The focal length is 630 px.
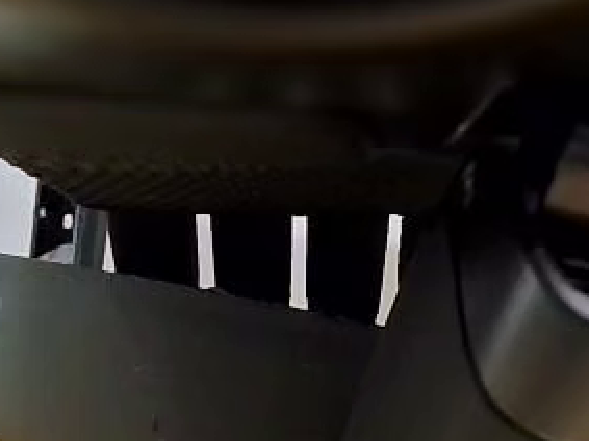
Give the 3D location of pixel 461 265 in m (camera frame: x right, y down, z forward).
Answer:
(0.020, 0.006, 0.076)

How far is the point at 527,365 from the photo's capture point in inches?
2.70

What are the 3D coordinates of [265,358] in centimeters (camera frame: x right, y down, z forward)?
(-0.5, 2.4, 10.6)

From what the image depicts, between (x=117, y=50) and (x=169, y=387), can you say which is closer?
(x=117, y=50)

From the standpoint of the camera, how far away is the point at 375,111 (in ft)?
0.22

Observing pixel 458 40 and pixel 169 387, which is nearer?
pixel 458 40

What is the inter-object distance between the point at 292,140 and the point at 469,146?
0.02m

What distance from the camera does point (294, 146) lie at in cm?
7.1

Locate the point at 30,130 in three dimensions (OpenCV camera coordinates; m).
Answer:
(-0.027, -0.009, 0.069)

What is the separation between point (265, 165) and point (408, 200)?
0.02m

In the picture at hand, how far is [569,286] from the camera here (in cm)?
6.8

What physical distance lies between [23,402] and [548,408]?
9.8 centimetres

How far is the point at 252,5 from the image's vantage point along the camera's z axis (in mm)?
58

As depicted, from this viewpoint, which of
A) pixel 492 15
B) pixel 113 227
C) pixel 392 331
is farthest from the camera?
pixel 113 227

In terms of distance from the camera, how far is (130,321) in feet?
0.37

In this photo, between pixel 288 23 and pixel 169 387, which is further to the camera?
pixel 169 387

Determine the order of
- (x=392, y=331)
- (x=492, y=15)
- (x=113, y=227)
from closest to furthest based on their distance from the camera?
(x=492, y=15)
(x=392, y=331)
(x=113, y=227)

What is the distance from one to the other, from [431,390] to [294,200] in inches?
1.29

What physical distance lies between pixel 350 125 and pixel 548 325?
0.03 meters

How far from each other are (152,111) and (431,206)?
38 mm

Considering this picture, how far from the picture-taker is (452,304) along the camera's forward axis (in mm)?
76

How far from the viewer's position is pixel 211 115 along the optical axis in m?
0.07

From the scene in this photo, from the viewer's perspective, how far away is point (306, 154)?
0.07 meters
